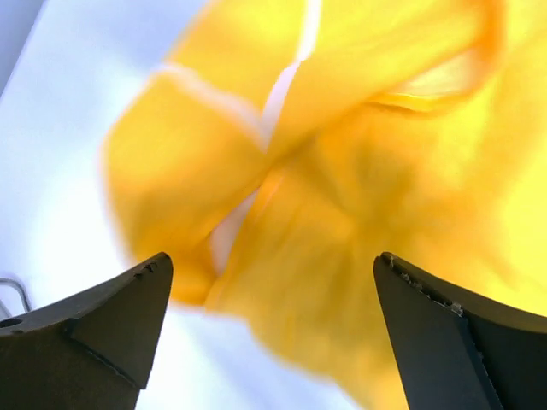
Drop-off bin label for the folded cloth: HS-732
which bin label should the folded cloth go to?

HS-732

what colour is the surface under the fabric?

Pale bluish white

Which is the far one, the surface at (76, 168) or the spot at (359, 213)?

the surface at (76, 168)

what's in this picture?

A blurry close-up of crumpled yellow-orange fabric with white stripes on a pale surface, with dark gripper fingers in the foreground.

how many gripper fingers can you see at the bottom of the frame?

Two

